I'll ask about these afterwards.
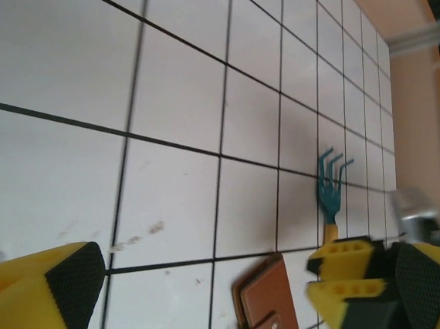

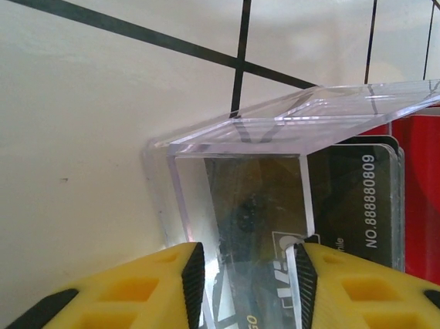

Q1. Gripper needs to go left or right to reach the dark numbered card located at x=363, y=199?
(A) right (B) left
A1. (A) right

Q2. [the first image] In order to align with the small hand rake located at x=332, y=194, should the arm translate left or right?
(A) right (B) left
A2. (A) right

